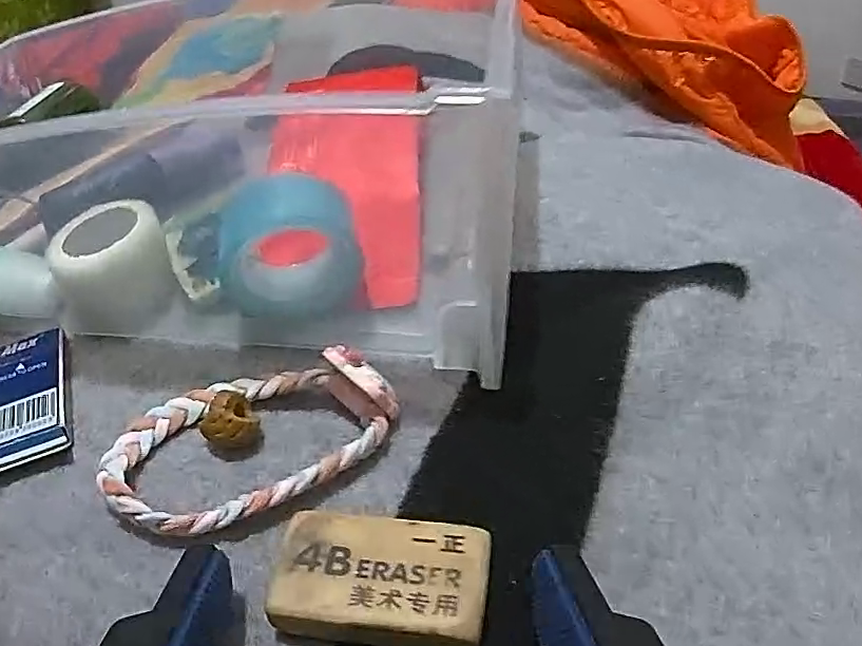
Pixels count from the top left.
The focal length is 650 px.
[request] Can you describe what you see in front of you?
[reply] A clear plastic bin holding rolls of tape, something flat and red, and other items sits on a grey fabric surface with a black pattern. In front of it are a braided pink and white loop, a small brown object, part of a dark blue package with a barcode, and a tan block with printed writing between my gripper's jaws. Bright orange fabric lies in the background.
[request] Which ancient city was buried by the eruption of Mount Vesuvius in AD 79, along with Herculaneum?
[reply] Pompeii
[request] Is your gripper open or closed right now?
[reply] Open
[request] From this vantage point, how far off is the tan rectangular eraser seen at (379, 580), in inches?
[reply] Roughly 4.6 inches
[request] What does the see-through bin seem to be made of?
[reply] Clear plastic
